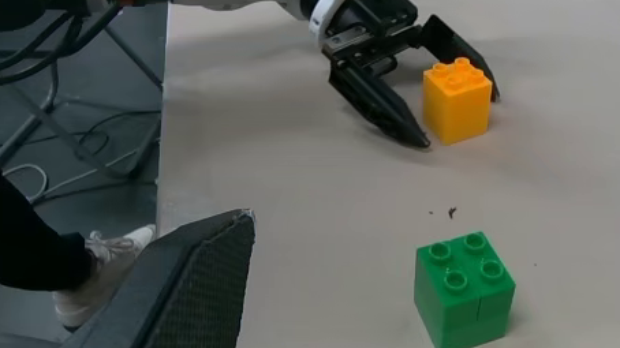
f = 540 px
Q1. From which side should air be blown at the green cube at [465, 287] to move it toward the photo's middle, left or right?
A1. right

Q2. Suppose the yellow cube at [458, 92] moved straight down the image without any sideways drift. Would it end up in the left half of the frame?
A2. no

Q3. Plotting raw top-origin pixel (x, y) centers on a standard y-up chart, which point sits nearer the chart's top, the green cube at [465, 287] or the yellow cube at [458, 92]?
A3. the green cube

Q4. In standard image coordinates, is the x value of the green cube at [465, 287] greater than half the image width?
A4. yes

